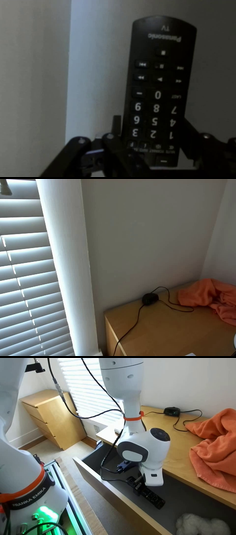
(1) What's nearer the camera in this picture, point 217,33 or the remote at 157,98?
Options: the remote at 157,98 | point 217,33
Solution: the remote at 157,98
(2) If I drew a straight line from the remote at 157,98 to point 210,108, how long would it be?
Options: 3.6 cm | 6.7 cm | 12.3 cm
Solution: 12.3 cm
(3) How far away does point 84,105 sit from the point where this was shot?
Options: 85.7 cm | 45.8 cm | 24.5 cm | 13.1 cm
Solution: 24.5 cm
